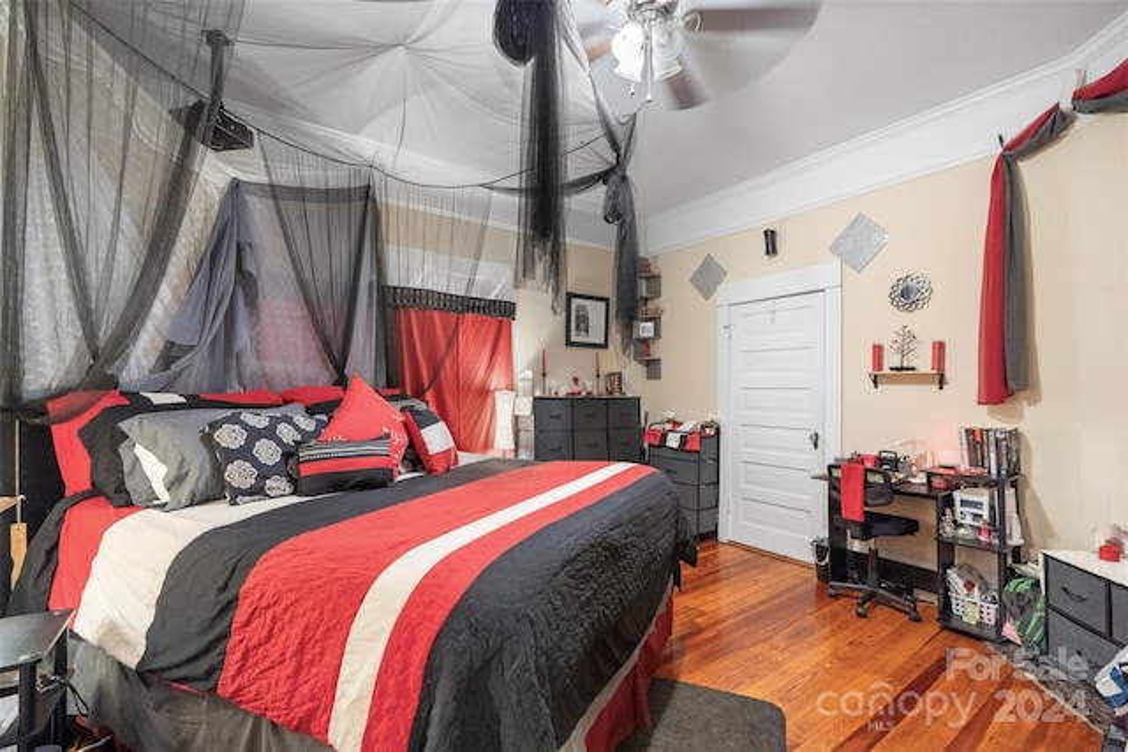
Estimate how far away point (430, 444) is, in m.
2.547
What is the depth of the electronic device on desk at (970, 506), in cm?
265.4
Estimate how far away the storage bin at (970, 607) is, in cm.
260.5
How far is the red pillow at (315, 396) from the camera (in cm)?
248.8
